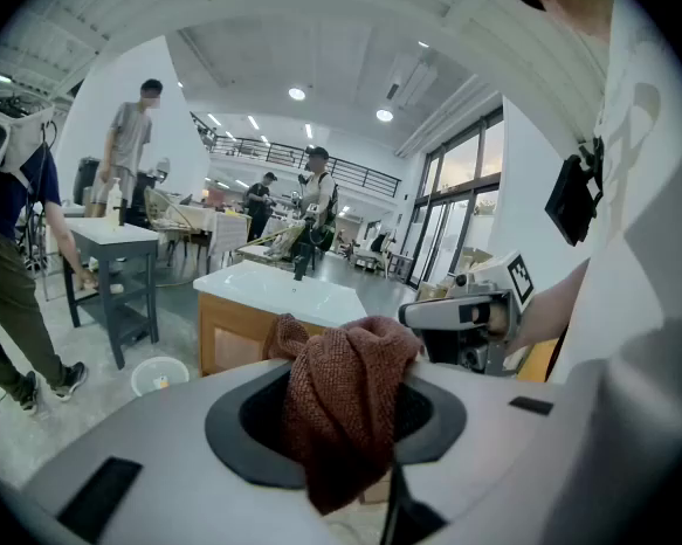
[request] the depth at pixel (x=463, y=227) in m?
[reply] 3.078 m
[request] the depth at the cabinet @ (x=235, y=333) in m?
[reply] 0.503 m
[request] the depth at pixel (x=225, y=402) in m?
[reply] 0.052 m
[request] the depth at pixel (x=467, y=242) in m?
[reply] 2.985 m
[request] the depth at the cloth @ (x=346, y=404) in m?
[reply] 0.079 m
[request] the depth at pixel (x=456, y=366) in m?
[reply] 0.190 m
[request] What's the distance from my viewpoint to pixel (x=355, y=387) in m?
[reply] 0.083 m
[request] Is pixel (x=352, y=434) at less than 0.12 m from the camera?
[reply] Yes
